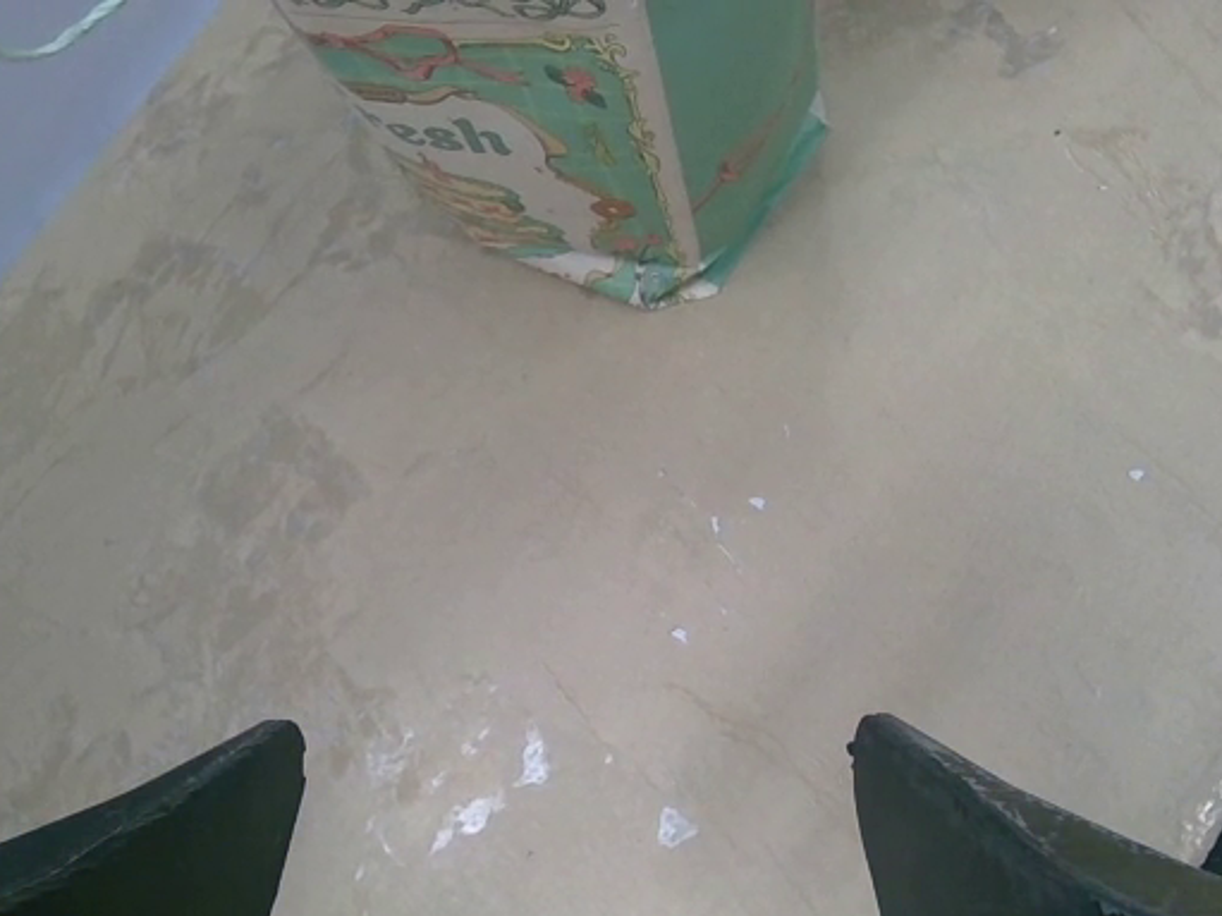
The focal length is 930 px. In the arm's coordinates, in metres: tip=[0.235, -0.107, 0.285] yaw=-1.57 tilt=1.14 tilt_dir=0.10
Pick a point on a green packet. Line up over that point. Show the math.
Green packet: pixel (611, 142)
Where the gripper would land: (741, 817)
Error right in the image ~ -0.025 m
Error up in the image ~ 0.238 m
Image right, in the arm's axes = (cos(yaw), sin(yaw)) = (cos(-1.57), sin(-1.57)) = (0.001, -1.000)
Image up, in the arm's axes = (-sin(yaw), cos(yaw)) = (1.000, 0.001)
Move = error right * image right + error up * image up = -0.025 * (0.001, -1.000) + 0.238 * (1.000, 0.001) = (0.238, 0.025) m
New position = tip + move = (0.235, -0.107) + (0.238, 0.025) = (0.473, -0.082) m
Distance to move = sqrt(0.238**2 + 0.025**2) = 0.239 m
Lined up before the move (within 0.02 m)? 0.239 >= 0.02, so no
